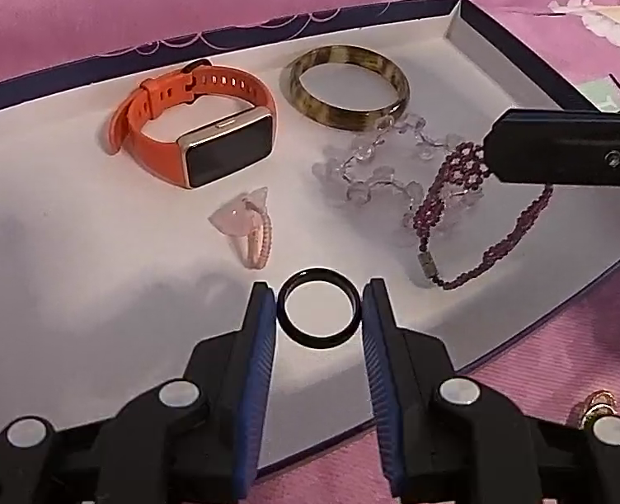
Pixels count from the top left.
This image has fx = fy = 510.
<question>What is the true 3D distance from pixel (121, 396) to pixel (210, 35) in cm? Round it.</question>
<answer>About 17 centimetres.</answer>
<question>How far is it from pixel (49, 42) over to pixel (162, 0) in cm? Round it.</question>
<answer>About 7 centimetres.</answer>
<question>Range to pixel (162, 0) in cm? Round it.</question>
<answer>About 26 centimetres.</answer>
<question>Depth reading at pixel (49, 42) in cm? Round it.</question>
<answer>About 25 centimetres.</answer>
<question>Depth-wise, which is further back, pixel (121, 396) or pixel (210, 35)?</question>
<answer>Pixel (210, 35).</answer>
